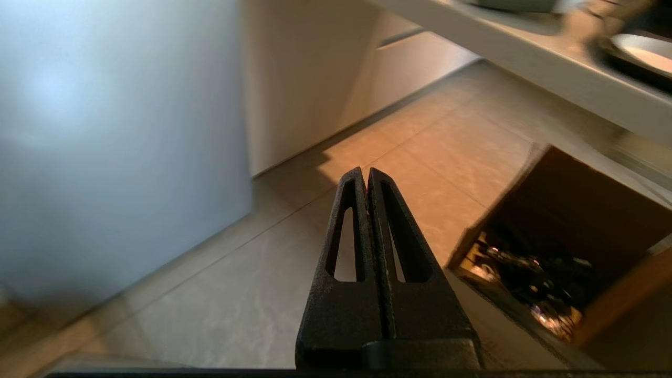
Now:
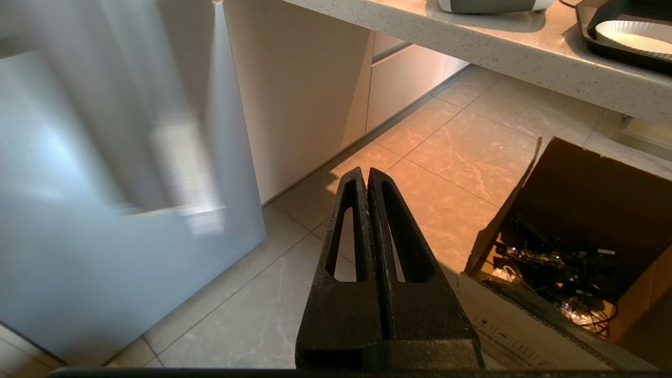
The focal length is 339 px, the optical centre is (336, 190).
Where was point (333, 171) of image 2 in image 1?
[326, 151]
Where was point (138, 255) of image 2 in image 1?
[122, 214]
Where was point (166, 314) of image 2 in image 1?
[144, 275]
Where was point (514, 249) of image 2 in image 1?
[495, 249]
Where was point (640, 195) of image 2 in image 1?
[622, 210]
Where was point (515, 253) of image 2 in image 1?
[495, 253]
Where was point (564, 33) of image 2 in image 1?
[581, 41]
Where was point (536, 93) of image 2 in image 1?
[536, 99]
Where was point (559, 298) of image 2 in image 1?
[531, 300]
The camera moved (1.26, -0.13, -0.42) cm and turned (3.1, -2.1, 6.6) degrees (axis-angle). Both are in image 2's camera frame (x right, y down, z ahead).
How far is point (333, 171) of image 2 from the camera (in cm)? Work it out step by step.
Match in image 1: (326, 151)
Lens distortion: small
With the camera's turn undone = (326, 151) rotated by (-3.1, 2.1, -6.6) degrees = (335, 170)
Parallax in x = 335 - 333 = 2 px, too small to triangulate
Depth by eye ~ 145.1 cm
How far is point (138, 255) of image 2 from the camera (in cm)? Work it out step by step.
Match in image 1: (122, 214)
Lens distortion: small
With the camera's turn undone = (122, 214) rotated by (-3.1, 2.1, -6.6) degrees = (143, 255)
Parallax in x = 143 - 138 = 5 px, too small to triangulate
Depth by eye ~ 80.3 cm
